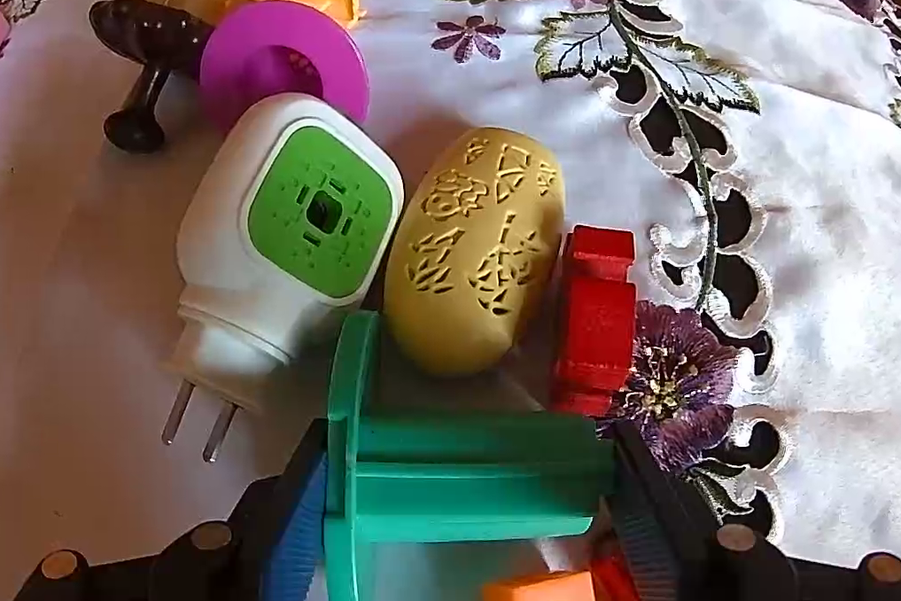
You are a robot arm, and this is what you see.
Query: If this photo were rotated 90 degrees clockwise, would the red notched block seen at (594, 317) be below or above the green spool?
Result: below
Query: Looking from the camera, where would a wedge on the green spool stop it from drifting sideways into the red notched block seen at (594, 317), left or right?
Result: right
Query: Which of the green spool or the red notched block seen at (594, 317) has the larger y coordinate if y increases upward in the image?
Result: the red notched block
